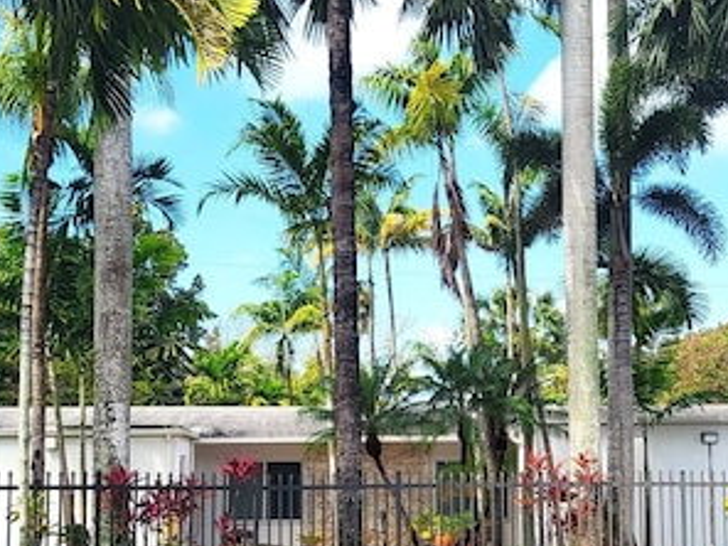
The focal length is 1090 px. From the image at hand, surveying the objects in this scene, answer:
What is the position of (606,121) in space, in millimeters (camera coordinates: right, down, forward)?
(4131, -2549, 18690)

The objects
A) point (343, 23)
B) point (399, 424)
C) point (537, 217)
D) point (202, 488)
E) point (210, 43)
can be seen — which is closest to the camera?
point (210, 43)

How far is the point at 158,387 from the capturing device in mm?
34252

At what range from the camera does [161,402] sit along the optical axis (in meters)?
35.9

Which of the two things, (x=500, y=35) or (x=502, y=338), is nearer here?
(x=500, y=35)

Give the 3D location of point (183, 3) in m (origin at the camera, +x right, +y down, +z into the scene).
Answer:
(-1.58, -2.34, 10.04)

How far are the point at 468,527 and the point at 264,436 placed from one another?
11114 mm

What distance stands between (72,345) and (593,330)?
9.99 metres

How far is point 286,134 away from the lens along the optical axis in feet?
61.6

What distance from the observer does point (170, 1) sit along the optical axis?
33.0ft

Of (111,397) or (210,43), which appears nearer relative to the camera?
(210,43)

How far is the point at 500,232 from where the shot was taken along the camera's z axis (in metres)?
24.4

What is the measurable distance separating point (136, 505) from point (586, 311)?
21.5ft

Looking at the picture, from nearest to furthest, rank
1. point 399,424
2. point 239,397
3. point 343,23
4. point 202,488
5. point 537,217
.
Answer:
point 202,488, point 343,23, point 399,424, point 537,217, point 239,397

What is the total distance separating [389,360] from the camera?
19.4 meters

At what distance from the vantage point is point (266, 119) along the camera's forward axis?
18947 millimetres

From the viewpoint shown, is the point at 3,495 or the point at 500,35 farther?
the point at 3,495

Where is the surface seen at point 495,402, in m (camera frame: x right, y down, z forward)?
(2.12, 2.08, 17.31)

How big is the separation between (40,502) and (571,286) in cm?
755

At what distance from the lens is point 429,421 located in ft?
58.6

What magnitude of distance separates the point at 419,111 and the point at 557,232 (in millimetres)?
3785

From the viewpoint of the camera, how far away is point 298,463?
2475cm

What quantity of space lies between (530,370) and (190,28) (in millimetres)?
9557
